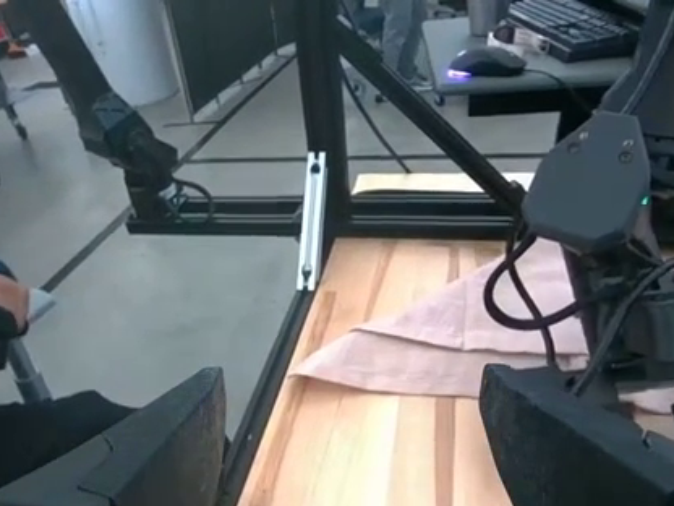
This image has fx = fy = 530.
Would a 20 centimetres advance of the TCP along its approach vector fall short of the pink cloth at pixel <417, 354>? (yes/no)
Answer:
yes
Is the pink cloth at pixel <417, 354> sitting left or right of the fingertips?
Answer:
right
